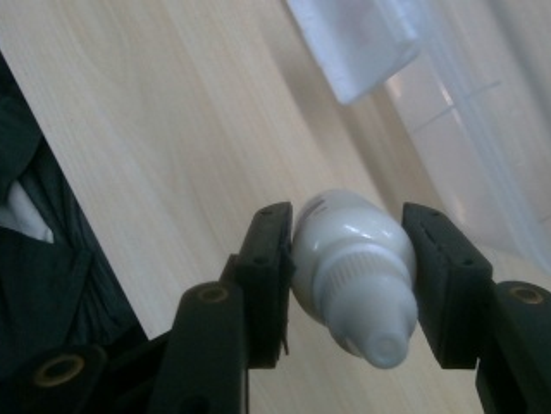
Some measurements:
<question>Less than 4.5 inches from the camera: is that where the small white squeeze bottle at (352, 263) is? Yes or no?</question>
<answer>Yes.</answer>
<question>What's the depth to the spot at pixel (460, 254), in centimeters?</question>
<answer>Depth: 7.4 centimeters.</answer>
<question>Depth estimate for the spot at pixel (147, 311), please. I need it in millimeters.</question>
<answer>The camera is 262 millimeters from the spot at pixel (147, 311).</answer>
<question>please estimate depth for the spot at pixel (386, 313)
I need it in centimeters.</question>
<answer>The camera is 6.5 centimeters from the spot at pixel (386, 313).</answer>
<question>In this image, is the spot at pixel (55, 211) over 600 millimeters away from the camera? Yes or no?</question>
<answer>No.</answer>
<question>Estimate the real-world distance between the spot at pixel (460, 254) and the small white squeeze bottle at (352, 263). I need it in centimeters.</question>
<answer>Looks like 2.3 centimeters.</answer>
